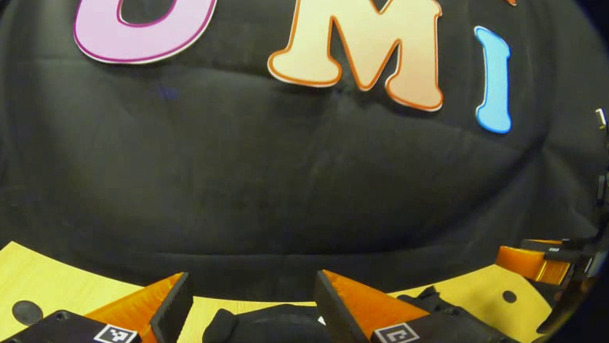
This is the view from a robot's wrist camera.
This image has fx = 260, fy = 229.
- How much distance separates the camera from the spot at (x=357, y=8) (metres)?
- 0.30 metres
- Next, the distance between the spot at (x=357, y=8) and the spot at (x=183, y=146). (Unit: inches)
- 14 inches
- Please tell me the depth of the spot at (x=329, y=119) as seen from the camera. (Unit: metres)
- 0.37 metres
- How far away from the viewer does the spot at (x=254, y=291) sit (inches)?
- 18 inches
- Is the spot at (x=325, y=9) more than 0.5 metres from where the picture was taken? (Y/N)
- N
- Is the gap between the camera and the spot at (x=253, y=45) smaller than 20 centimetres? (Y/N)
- N
